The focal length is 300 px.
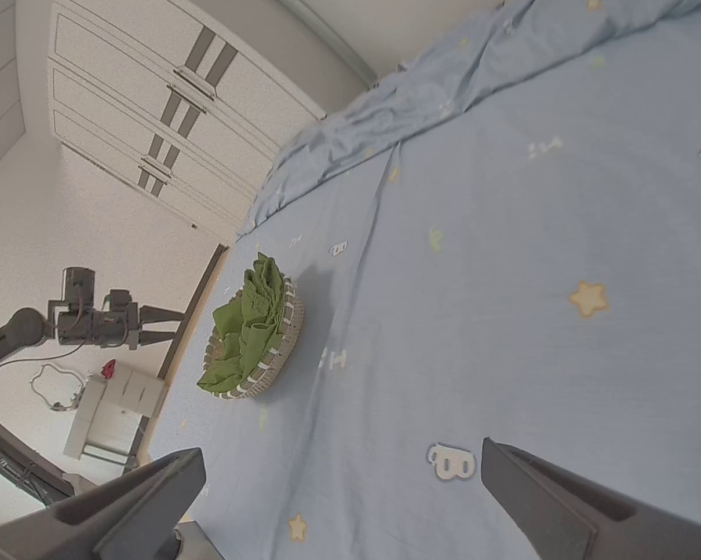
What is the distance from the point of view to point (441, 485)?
9.45 inches

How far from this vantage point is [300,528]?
0.995ft

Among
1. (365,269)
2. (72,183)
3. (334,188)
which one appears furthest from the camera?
(72,183)

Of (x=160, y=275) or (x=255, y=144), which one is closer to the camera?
(x=255, y=144)

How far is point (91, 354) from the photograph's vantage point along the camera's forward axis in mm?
2353

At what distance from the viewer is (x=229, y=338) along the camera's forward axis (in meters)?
0.566

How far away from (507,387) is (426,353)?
10.4 cm

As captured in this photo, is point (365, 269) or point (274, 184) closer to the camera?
point (365, 269)

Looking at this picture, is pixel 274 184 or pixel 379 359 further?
pixel 274 184

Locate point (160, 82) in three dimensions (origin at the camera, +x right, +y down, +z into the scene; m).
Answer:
(-0.918, -1.001, 1.178)

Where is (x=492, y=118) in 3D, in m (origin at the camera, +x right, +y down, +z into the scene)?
(0.251, -0.288, 0.475)

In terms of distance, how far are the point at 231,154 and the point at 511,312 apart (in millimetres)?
1688

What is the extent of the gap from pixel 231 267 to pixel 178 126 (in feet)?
3.239

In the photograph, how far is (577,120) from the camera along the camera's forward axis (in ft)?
1.111

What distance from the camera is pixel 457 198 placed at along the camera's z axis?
0.436 meters

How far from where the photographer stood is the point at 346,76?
1422 millimetres

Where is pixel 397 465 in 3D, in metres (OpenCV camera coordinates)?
(0.052, 0.195, 0.280)

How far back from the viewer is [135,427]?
2.495 metres

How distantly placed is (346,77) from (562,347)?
164.7cm

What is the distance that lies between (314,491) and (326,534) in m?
0.059

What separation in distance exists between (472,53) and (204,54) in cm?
113.8

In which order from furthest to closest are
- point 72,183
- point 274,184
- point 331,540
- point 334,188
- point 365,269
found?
point 72,183
point 274,184
point 334,188
point 365,269
point 331,540

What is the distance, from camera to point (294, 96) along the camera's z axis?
1198 millimetres
